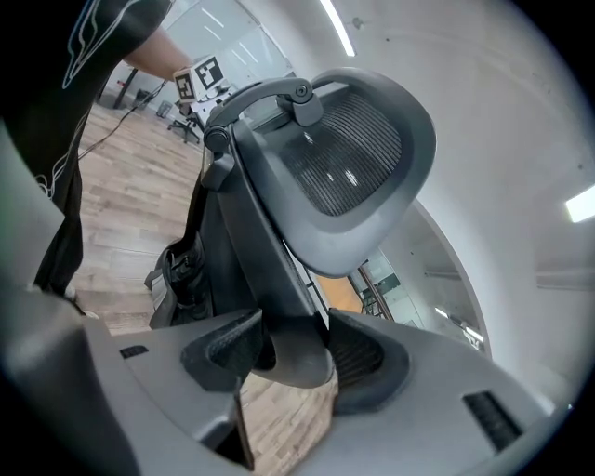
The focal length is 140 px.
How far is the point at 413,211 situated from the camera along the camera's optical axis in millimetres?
3716

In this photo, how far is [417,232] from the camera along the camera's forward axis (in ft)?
12.980

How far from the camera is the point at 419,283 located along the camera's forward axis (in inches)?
188.52

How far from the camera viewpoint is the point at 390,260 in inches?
241.50

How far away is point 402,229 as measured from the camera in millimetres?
4663

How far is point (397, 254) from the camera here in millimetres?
5536

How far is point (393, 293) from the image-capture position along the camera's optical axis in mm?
5469

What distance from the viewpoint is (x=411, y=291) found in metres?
5.048

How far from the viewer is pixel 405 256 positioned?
5075mm

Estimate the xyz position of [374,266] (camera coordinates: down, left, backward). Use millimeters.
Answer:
(1433, -3924, -6583)
